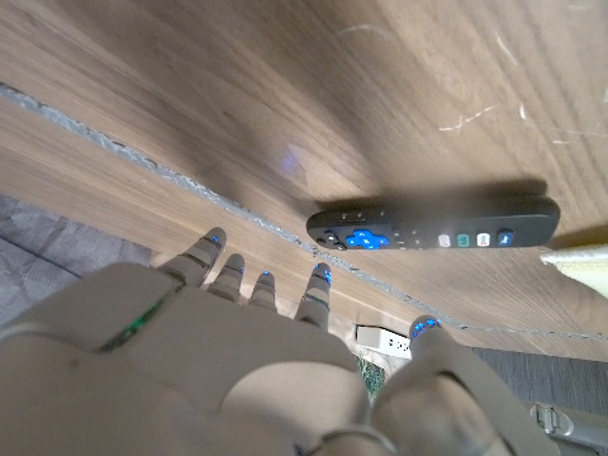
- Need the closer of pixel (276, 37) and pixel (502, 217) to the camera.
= pixel (276, 37)
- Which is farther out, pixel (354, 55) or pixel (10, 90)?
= pixel (10, 90)
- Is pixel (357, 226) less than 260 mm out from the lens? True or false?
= true
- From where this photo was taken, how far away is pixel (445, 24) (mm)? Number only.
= 91
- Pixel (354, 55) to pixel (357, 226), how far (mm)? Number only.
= 95
